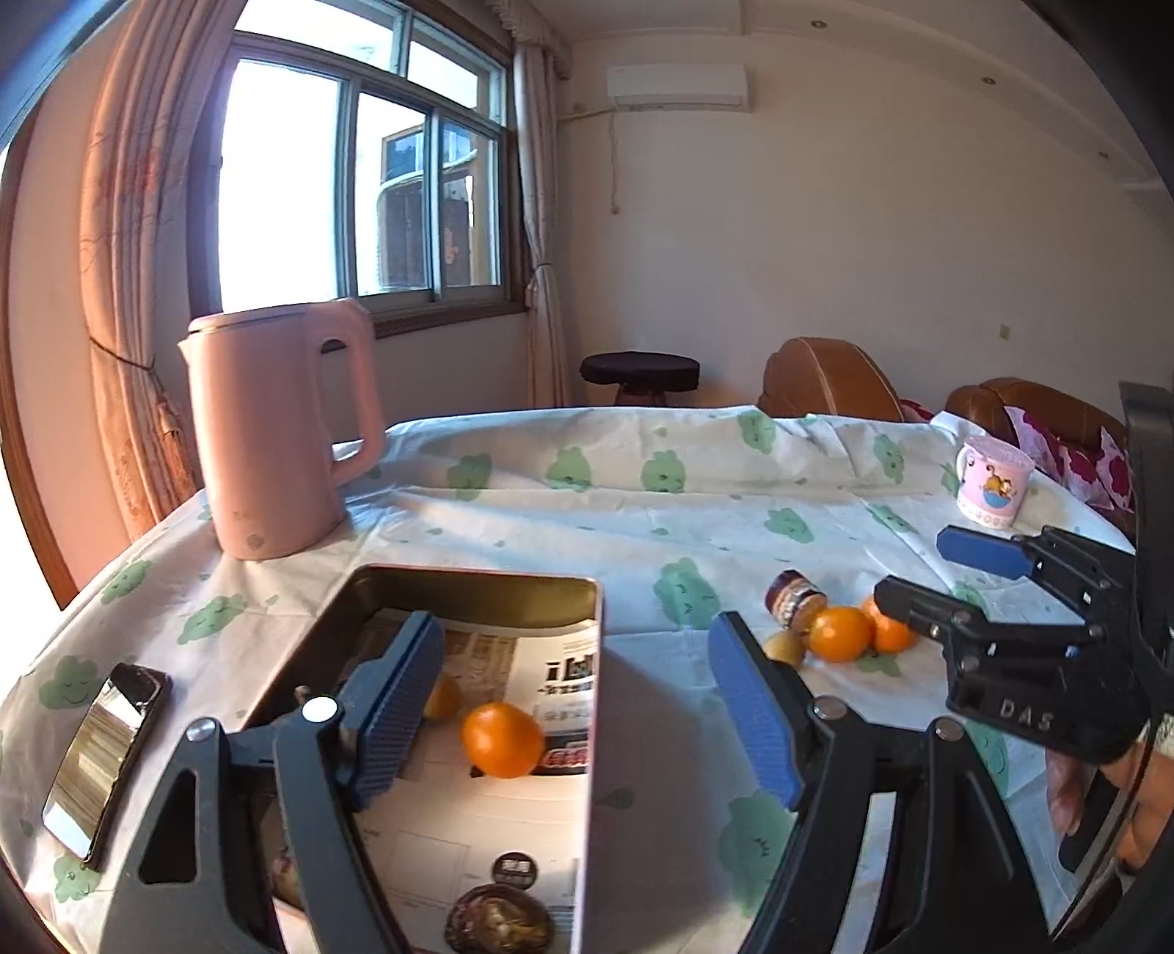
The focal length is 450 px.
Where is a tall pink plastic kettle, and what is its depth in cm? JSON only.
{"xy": [263, 439], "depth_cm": 30.3}
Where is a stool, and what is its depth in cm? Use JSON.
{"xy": [642, 376], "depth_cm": 200.4}
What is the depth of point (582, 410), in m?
0.477
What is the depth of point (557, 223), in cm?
217.5
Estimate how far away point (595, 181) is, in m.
2.113
